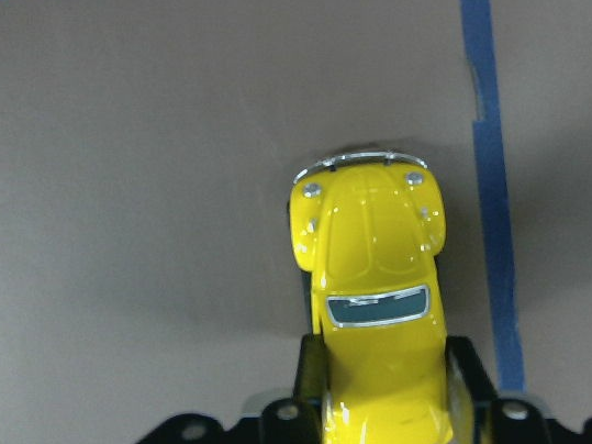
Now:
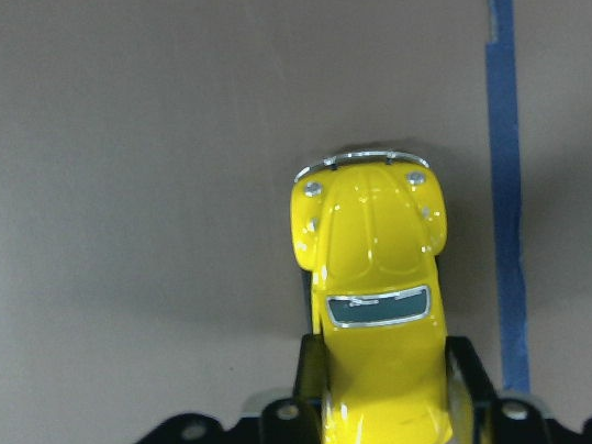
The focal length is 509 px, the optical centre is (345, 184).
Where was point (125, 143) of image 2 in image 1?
[132, 231]
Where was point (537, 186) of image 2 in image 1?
[529, 253]
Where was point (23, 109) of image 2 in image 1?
[33, 204]
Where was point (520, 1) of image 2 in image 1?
[505, 81]
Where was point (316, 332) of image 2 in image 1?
moved
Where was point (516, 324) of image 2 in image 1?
[515, 384]
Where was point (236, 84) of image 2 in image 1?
[236, 171]
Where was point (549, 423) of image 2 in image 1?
on the gripper
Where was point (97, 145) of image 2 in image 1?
[104, 235]
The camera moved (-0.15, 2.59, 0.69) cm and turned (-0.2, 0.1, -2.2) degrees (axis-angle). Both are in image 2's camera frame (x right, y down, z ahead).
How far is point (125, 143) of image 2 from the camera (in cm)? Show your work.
Match in image 1: (132, 231)
Lens distortion: small
Corrected for the turn = (132, 231) rotated by (0.2, -0.1, 2.2) degrees = (129, 221)
Disparity in y = 221 - 143 = 78 px
Pixels from centre = 221 - 184 = 37 px
Depth = (focal length · move down - pixels from centre · move ahead) / disparity = (509 · 2.59 - 37 · 0.69) / 78 = (1318.31 - 25.53) / 78 = 1292.78 / 78 = 16.6 cm
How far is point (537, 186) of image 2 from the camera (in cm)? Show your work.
Match in image 1: (529, 253)
Lens distortion: small
Corrected for the turn = (529, 253) rotated by (0.2, -0.1, 2.2) degrees = (525, 258)
Disparity in y = 258 - 186 = 72 px
Pixels from centre = 258 - 184 = 74 px
Depth = (focal length · move down - pixels from centre · move ahead) / disparity = (509 · 2.59 - 74 · 0.69) / 72 = (1318.31 - 51.06) / 72 = 1267.25 / 72 = 17.6 cm
